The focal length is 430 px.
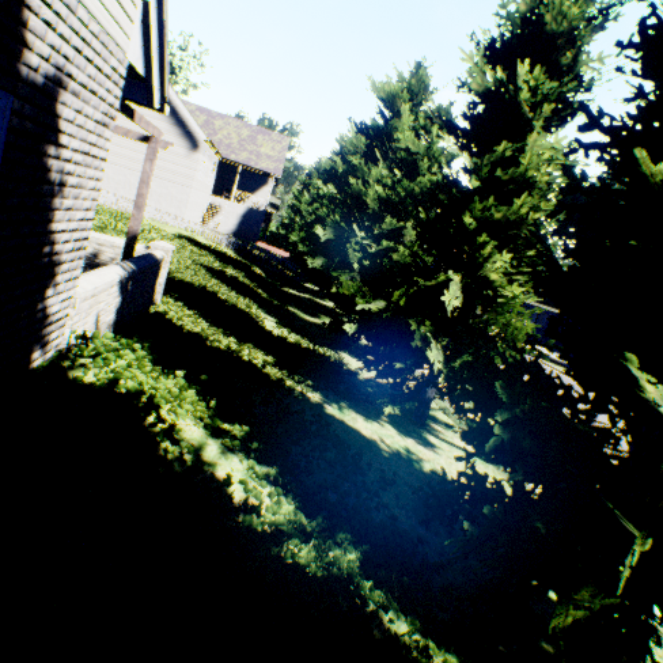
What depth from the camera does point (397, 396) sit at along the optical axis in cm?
948

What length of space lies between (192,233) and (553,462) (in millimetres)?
26079

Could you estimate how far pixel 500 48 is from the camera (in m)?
8.42

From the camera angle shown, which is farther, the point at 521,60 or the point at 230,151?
the point at 230,151

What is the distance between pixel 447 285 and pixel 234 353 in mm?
4994

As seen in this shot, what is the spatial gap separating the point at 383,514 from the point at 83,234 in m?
4.98

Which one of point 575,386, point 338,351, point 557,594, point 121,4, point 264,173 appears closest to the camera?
point 557,594

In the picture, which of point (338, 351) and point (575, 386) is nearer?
point (338, 351)

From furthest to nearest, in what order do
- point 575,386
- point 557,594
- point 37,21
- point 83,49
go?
point 575,386 > point 83,49 > point 557,594 > point 37,21

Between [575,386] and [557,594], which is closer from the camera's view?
[557,594]

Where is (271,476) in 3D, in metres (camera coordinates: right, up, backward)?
(-0.67, -1.64, -5.19)

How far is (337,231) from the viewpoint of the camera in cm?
1938

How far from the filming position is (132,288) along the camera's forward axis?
25.7 ft

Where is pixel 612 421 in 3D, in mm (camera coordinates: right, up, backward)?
(3206, -1029, -4811)

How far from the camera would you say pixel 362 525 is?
17.0 feet

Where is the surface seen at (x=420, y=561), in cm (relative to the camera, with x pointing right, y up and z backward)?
(104, -263, -516)

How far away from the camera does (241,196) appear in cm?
4077

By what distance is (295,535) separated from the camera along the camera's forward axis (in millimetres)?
4381

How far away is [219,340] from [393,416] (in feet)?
14.7

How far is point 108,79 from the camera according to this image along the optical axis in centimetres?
451

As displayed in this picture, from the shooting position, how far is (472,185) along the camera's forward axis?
28.2ft

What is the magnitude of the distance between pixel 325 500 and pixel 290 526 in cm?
97

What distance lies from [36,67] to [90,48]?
0.92m
